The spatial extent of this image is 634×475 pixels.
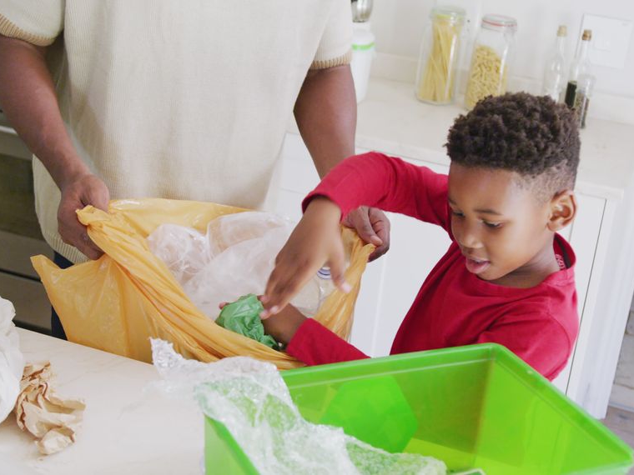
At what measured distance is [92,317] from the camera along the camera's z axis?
111 cm

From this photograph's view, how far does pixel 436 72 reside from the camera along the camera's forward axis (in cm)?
216

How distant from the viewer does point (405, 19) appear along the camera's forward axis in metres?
2.31

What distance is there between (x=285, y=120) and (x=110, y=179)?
280mm

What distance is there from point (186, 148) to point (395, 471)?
26.9 inches

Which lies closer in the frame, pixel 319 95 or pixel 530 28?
pixel 319 95

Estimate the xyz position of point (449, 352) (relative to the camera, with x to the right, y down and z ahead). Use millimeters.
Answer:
(122, 106, 815)

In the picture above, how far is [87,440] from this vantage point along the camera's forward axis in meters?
0.89

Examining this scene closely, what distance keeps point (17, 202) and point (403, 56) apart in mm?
1058

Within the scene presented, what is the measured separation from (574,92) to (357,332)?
0.76 metres

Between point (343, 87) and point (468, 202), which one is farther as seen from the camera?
point (343, 87)

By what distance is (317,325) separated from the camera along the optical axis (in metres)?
1.01

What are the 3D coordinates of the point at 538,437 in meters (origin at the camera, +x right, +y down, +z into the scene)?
(0.19, 0.17, 0.76)

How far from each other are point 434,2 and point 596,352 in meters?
1.02

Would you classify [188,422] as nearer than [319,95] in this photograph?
Yes

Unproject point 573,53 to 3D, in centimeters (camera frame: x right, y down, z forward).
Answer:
(63, -45, 217)

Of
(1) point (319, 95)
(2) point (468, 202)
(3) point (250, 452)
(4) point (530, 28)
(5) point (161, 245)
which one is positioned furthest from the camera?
(4) point (530, 28)

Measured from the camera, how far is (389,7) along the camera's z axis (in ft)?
7.56

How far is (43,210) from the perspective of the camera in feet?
4.50

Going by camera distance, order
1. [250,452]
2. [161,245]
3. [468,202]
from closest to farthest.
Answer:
[250,452], [468,202], [161,245]

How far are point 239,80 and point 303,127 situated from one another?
17cm

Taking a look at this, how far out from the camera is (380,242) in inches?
47.1

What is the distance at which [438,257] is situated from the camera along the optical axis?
76.2 inches
